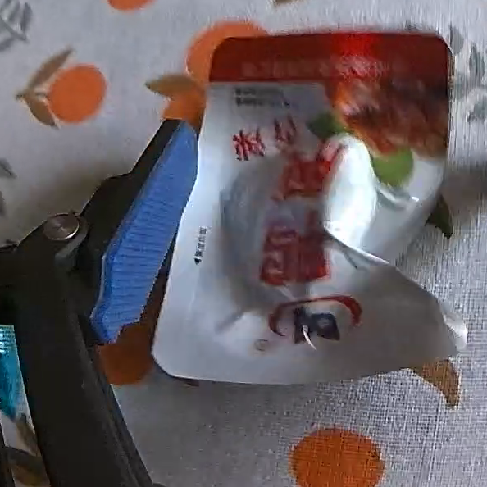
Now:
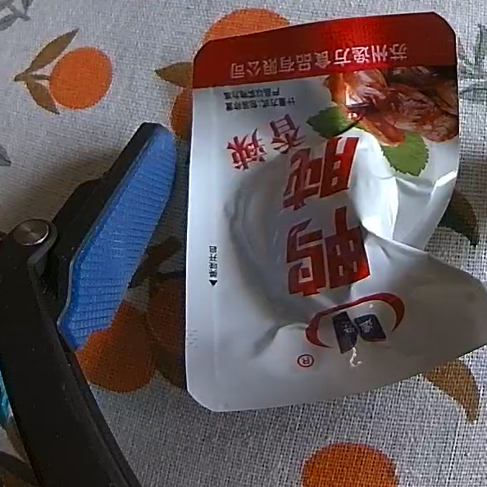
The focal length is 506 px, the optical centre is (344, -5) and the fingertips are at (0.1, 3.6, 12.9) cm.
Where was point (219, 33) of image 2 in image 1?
[224, 36]
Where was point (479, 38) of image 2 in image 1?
[449, 39]
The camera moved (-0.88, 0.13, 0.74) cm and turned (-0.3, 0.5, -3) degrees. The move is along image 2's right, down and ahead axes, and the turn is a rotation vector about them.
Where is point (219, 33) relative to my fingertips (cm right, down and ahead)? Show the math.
Match in image 1: (224, 36)
Lens distortion: small
With the camera's turn undone = (224, 36) rotated by (0.3, -0.5, 3) degrees = (217, 27)
Disparity in y = 27 - 33 = -6 px, too small to triangulate
Depth: about 13.9 cm
Right of the camera = (x - centre x) * depth / focal length = (219 - 344) * 13.9 / 506 = -3.4 cm
Down from the camera = (y - centre y) * depth / focal length = (33 - (-5)) * 13.9 / 506 = 1.0 cm
Offset = (right, down, depth) - fingertips = (-3.4, 1.0, 13.9) - (0.1, 3.6, 12.9) = (-3.5, -2.6, 1.0) cm
If I closed now, would that point be between the fingertips? no
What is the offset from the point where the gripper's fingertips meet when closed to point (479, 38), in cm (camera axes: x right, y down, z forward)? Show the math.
Match in image 1: (449, 39)
Lens distortion: small
With the camera's turn undone = (449, 39) rotated by (0.3, -0.5, 3) degrees = (442, 42)
Disparity in x = 442 - 479 = -37 px
Pixels from centre = 442 - 344 = 98 px
Depth = (focal length * move right - pixels from centre * move ahead) / disparity = (506 * (-0.88) - 98 * 0.74) / (-37) = (-445.28 - 72.52) / (-37) = -517.8 / (-37) = 14.0 cm
Right of the camera = (x - centre x) * depth / focal length = (479 - 344) * 14.0 / 506 = 3.7 cm
Down from the camera = (y - centre y) * depth / focal length = (38 - (-5)) * 14.0 / 506 = 1.2 cm
Offset = (right, down, depth) - fingertips = (3.7, 1.2, 14.0) - (0.1, 3.6, 12.9) = (3.6, -2.4, 1.1) cm
If I closed now, would that point be between the fingertips? no
